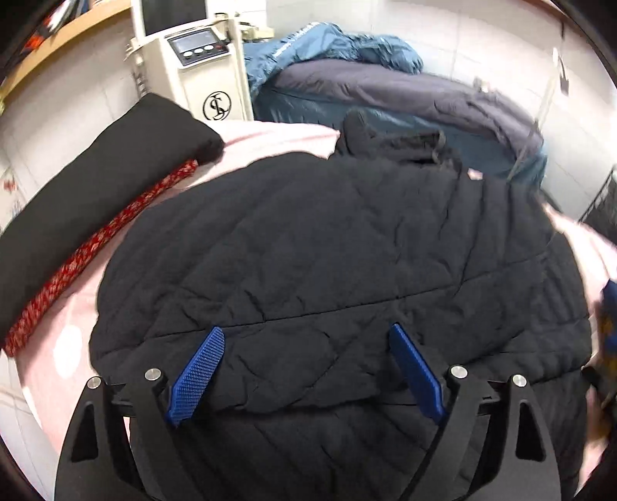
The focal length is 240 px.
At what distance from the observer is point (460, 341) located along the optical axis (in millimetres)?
107

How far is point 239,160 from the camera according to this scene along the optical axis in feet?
1.218

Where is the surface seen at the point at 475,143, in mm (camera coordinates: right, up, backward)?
(550, 383, -568)

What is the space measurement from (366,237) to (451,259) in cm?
5.8

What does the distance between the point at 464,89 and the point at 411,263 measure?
105.6 centimetres

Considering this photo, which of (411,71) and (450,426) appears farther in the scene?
(411,71)

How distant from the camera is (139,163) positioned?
277mm

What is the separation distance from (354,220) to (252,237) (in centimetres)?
6.8

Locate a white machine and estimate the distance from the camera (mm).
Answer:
(201, 73), 659 mm

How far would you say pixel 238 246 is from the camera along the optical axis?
0.145 meters

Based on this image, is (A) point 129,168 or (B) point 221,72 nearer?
(A) point 129,168

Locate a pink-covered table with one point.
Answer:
[278,139]

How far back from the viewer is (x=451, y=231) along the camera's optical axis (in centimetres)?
14.0

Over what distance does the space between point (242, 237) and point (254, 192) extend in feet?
0.135

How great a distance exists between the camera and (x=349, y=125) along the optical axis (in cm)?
26.2

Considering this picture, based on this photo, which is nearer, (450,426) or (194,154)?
(450,426)

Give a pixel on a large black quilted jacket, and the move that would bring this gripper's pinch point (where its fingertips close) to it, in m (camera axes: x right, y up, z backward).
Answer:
(328, 262), offset (0.012, 0.033, -0.008)

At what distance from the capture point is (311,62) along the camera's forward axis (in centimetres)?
96.7

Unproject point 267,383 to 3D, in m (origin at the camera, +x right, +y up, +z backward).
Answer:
(-0.020, -0.060, -0.102)

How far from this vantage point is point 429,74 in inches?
36.19
